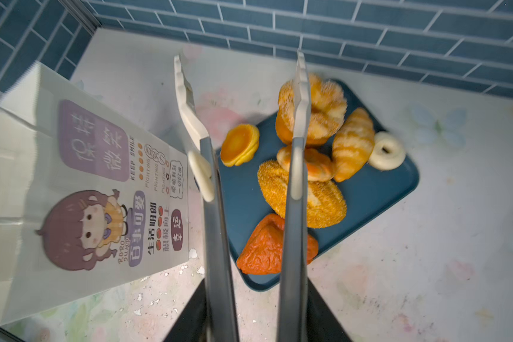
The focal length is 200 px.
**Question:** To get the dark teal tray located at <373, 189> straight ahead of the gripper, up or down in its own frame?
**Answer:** down

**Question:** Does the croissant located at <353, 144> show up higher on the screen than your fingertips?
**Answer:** yes

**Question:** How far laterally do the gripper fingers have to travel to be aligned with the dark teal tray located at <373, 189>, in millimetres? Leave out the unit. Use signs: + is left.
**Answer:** -237

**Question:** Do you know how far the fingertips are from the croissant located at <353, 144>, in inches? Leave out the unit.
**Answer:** 13.0

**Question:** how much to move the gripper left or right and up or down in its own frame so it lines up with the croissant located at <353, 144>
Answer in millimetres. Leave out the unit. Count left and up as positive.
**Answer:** (-181, -29)

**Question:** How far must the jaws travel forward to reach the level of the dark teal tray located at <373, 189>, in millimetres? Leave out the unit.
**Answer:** 269

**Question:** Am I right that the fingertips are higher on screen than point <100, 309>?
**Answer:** yes

